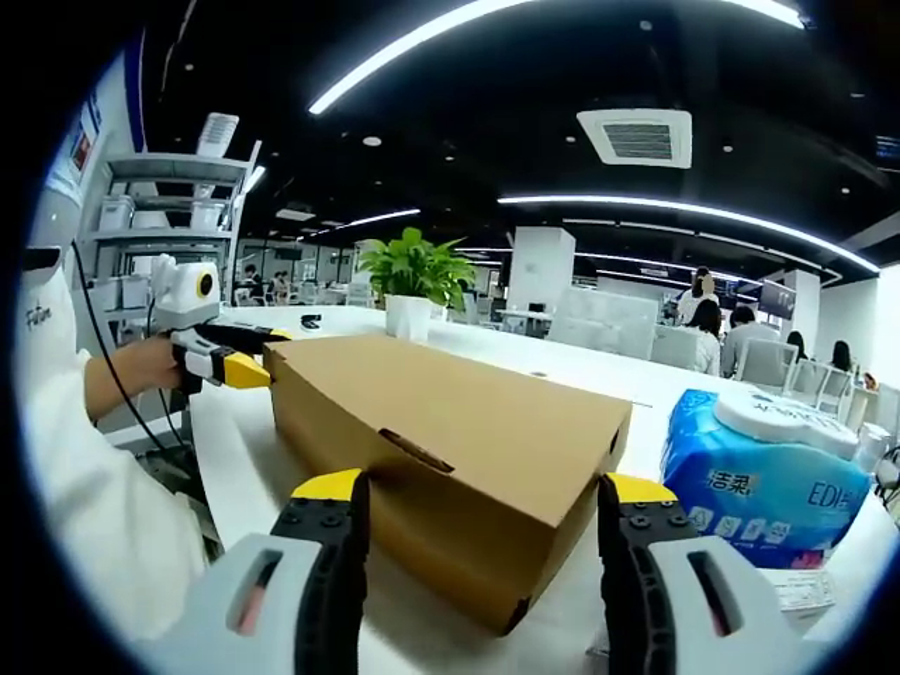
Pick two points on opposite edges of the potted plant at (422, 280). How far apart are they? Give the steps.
True size ≈ 28.7 cm
Endpoints: (382, 297), (468, 262)
Size in pixels = √((468 - 382)² + (297 - 262)²) = 93 px
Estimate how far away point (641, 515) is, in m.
0.069
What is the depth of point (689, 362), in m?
1.353
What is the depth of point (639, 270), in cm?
511.1
